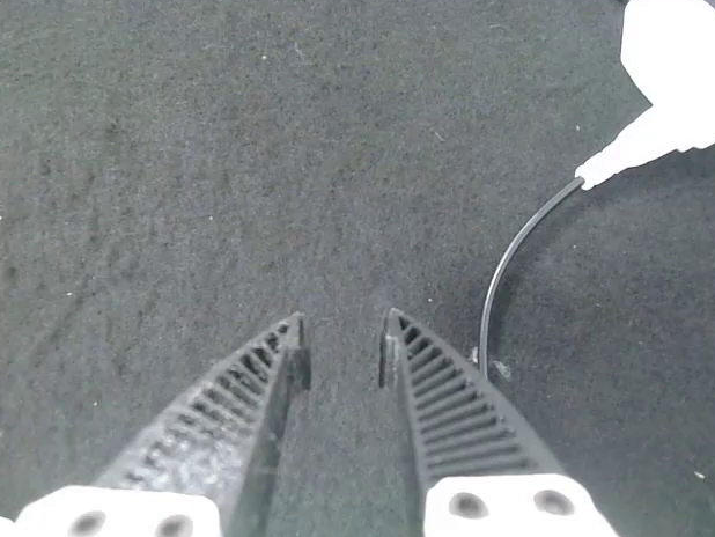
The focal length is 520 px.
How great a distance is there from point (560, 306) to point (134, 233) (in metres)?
0.155

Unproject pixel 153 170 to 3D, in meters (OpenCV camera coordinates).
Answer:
(-0.079, -0.038, 0.203)

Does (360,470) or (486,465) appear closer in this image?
(486,465)

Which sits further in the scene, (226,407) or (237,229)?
(237,229)

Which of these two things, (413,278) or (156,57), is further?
(156,57)

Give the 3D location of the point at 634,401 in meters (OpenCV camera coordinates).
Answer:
(0.086, 0.041, 0.166)

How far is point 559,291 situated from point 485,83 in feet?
0.268

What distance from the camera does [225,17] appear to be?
0.216 m

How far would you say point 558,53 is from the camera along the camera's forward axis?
0.196m

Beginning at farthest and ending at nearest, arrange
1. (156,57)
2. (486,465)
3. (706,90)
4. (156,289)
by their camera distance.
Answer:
(156,57), (156,289), (706,90), (486,465)

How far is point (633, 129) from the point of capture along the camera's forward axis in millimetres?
174

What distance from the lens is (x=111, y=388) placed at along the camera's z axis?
185mm

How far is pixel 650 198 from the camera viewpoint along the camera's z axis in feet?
0.589

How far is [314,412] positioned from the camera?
0.575 ft

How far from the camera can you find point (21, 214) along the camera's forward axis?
0.670ft

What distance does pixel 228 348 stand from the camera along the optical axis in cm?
18.3

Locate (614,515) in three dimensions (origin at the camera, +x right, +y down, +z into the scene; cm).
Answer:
(7.7, 7.4, 15.9)

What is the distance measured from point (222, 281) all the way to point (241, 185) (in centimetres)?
3.7

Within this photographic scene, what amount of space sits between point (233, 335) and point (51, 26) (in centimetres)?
16.0

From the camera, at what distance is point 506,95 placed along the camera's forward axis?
195mm

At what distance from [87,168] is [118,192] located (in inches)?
0.70

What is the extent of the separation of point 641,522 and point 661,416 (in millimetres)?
32

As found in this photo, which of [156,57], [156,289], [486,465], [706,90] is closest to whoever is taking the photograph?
[486,465]
